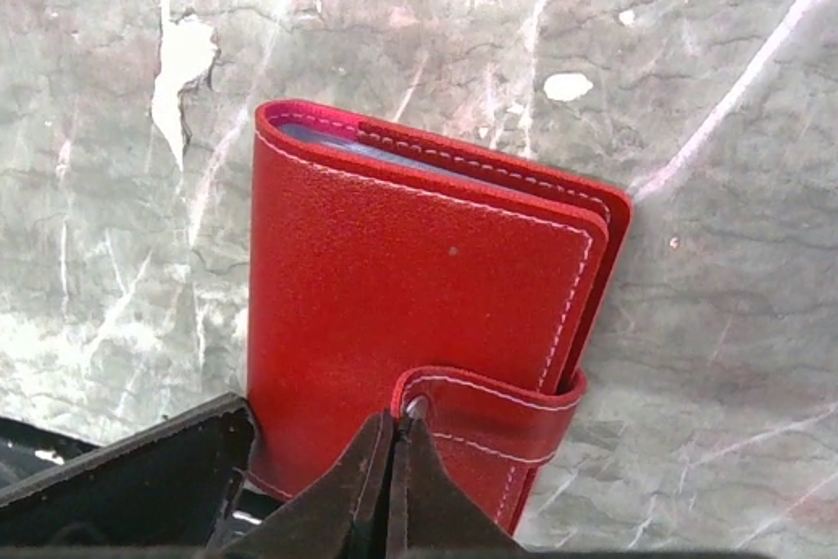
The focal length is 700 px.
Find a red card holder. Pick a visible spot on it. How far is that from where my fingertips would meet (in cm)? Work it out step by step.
Where the fingertips would meet: pixel (395, 429), depth ≈ 14.9 cm
Red card holder: pixel (436, 246), depth ≈ 13.6 cm
Ahead = object depth − fingertip depth = 13.6 − 14.9 = -1.3 cm
Right of the fingertips ≈ 0.8 cm
Down from the fingertips ≈ -3.7 cm
Total distance = √(ahead² + right² + down²) = √((-1.3)² + 0.8² + (-3.7)²) = 4.0 cm
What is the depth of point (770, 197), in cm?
13.2
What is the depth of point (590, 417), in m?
0.17
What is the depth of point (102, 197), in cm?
17.4
